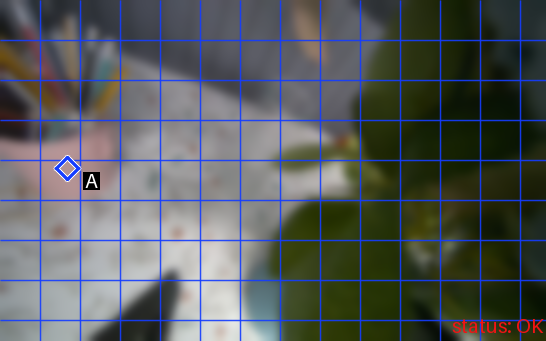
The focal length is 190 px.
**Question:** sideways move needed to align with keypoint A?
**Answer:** left by 217 mm

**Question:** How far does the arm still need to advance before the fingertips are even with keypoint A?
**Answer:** 124 mm

